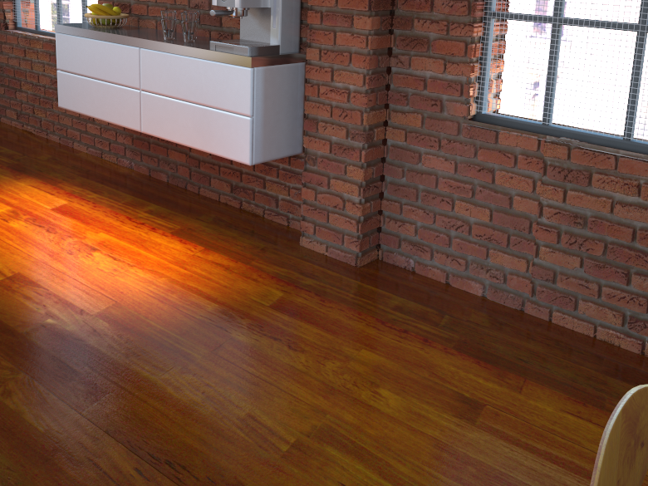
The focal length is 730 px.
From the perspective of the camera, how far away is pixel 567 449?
2096mm

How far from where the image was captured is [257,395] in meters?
2.29

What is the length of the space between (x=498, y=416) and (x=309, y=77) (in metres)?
1.60

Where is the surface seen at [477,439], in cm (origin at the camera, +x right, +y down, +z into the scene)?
(43, 54, 213)

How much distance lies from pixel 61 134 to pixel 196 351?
9.66 ft

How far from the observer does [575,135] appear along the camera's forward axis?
259 cm

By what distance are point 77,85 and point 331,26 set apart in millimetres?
1731

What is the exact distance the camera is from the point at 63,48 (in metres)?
4.01

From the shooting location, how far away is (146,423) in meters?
2.16

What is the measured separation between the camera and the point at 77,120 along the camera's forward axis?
15.6 feet

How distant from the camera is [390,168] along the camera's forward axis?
3.10 meters

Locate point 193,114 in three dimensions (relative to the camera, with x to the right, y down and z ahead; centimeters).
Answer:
(-61, -60, 337)

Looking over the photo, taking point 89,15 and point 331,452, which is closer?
point 331,452

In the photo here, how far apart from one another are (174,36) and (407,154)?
4.70 ft

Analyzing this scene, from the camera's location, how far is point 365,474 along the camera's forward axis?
198 centimetres

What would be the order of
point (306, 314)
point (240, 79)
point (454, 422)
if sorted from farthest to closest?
point (240, 79) → point (306, 314) → point (454, 422)

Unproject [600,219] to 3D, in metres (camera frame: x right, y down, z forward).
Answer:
(0.97, -0.08, 2.54)

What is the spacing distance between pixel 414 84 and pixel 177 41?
4.13 feet

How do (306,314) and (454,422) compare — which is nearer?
(454,422)

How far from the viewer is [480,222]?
289 cm

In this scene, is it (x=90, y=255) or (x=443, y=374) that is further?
(x=90, y=255)

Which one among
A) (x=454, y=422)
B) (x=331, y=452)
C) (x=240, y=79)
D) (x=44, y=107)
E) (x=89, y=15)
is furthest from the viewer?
(x=44, y=107)

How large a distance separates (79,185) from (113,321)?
1.66m
